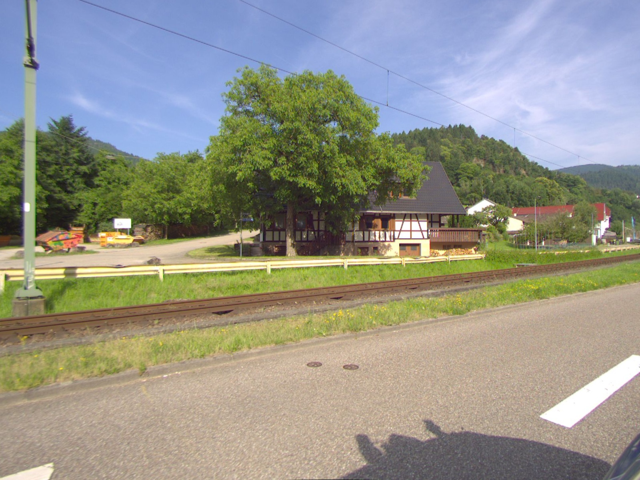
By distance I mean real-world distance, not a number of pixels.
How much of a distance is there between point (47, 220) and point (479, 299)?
229 ft

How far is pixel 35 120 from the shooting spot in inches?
381

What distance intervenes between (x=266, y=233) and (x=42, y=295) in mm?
23925

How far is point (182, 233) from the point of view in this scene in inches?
2203

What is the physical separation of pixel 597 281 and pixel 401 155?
52.8ft

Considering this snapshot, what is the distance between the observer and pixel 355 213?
33.8 meters

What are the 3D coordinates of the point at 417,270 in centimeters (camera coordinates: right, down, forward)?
(491, 148, 1990)

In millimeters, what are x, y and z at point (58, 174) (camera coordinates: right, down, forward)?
(-41160, -9939, 64016)

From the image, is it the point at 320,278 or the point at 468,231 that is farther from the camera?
the point at 468,231

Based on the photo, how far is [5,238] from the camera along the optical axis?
5125cm

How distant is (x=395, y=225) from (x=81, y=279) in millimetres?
27071

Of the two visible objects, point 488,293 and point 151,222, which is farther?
point 151,222

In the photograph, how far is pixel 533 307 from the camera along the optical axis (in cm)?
867

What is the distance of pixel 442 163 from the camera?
40529 millimetres

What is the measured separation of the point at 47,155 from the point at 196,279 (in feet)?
208

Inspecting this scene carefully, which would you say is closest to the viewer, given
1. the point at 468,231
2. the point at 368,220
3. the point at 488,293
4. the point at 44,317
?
the point at 44,317

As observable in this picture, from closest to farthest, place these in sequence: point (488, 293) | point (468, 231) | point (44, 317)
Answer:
point (44, 317), point (488, 293), point (468, 231)

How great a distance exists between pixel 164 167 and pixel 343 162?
99.1ft

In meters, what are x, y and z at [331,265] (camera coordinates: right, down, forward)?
(0.54, 1.10, 17.76)

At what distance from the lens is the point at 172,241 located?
4680 cm

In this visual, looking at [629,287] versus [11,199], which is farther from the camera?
[11,199]

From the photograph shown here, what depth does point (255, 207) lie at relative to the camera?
29603 millimetres

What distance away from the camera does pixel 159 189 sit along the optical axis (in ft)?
151
